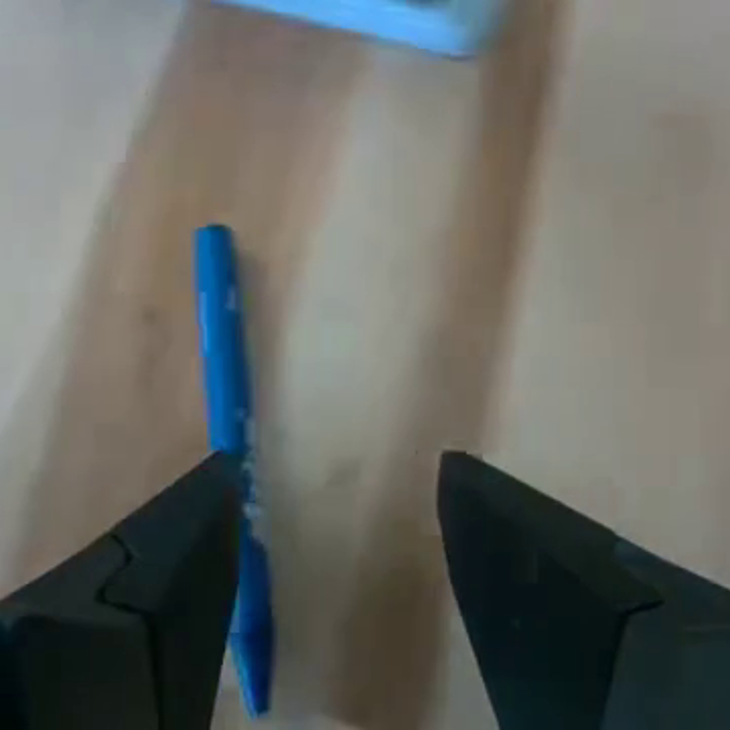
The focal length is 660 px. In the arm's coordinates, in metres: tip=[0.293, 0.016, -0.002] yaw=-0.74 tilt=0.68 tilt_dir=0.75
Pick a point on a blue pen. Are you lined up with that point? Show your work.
Blue pen: pixel (224, 408)
Where the gripper would land if lowered straight down: (344, 494)
Offset right in the image ≈ -0.022 m
Offset up in the image ≈ 0.015 m
Image right, in the arm's axes = (cos(yaw), sin(yaw)) = (cos(-0.74), sin(-0.74)) = (0.738, -0.674)
Image up, in the arm's axes = (-sin(yaw), cos(yaw)) = (0.674, 0.738)
Move = offset right × image right + offset up × image up = -0.022 × (0.738, -0.674) + 0.015 × (0.674, 0.738) = (-0.006, 0.026) m
Target = tip + move = (0.293, 0.016) + (-0.006, 0.026) = (0.287, 0.042) m
Length of the move = √((-0.006)² + 0.026²) = 0.027 m
Lined up (within 0.02 m)? 0.027 ≥ 0.02, so no
